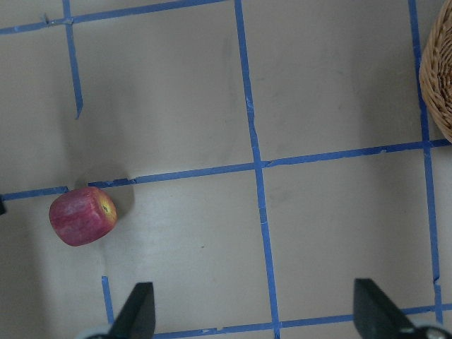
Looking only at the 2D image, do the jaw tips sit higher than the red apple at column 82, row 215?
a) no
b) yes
a
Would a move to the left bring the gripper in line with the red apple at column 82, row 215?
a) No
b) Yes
b
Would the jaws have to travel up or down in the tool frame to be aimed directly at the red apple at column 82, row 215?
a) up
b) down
b
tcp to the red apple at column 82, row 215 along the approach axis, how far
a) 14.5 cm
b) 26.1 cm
b
